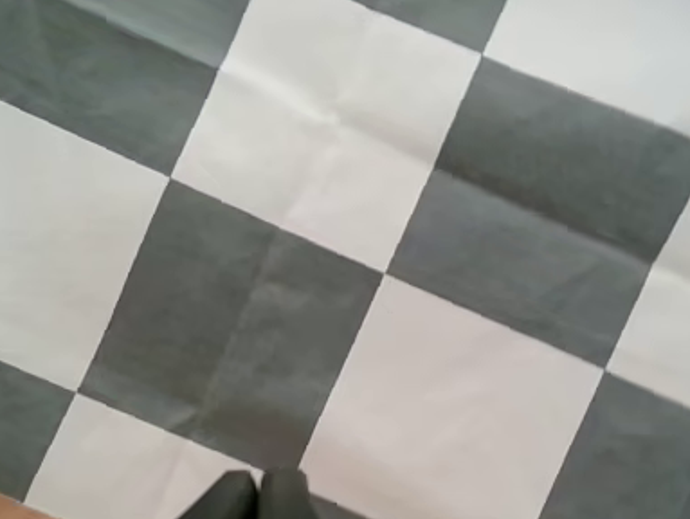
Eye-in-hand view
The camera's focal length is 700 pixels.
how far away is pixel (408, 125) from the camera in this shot 45.6 cm
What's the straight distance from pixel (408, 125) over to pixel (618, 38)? 14.1 cm
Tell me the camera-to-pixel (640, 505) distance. 43.9 cm
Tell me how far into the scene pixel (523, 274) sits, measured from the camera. 45.0 cm
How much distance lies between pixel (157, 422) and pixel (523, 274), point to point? 25.8 cm
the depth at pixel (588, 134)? 44.5 cm
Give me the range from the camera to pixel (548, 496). 44.4 cm
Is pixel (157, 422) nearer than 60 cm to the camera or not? yes
